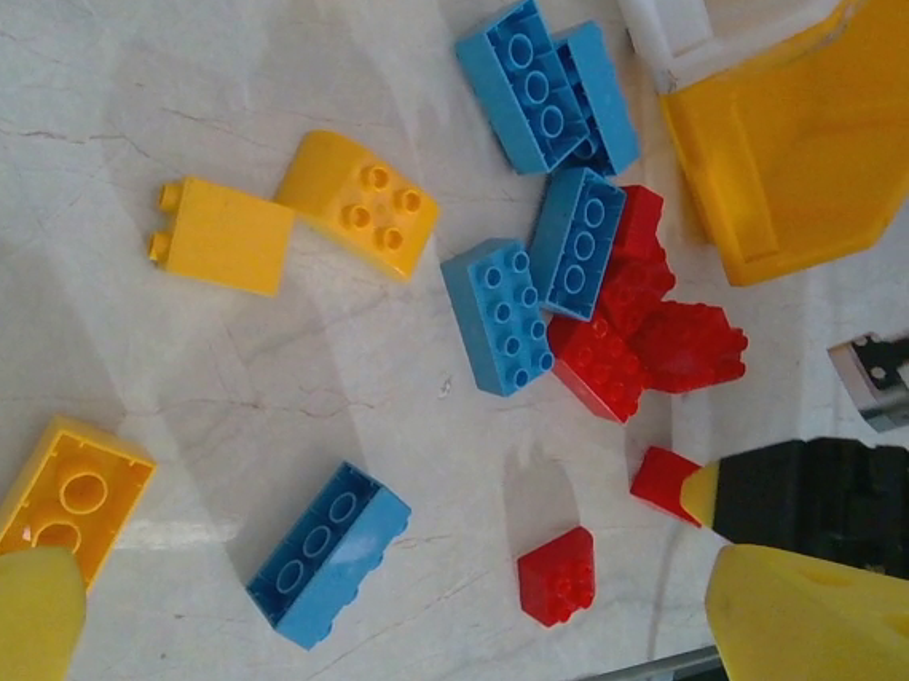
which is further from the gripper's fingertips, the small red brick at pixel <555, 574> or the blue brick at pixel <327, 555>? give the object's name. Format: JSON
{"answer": "small red brick"}
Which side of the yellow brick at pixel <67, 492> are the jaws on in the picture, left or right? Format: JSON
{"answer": "right"}
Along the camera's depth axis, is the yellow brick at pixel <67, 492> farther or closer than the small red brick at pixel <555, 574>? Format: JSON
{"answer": "closer"}
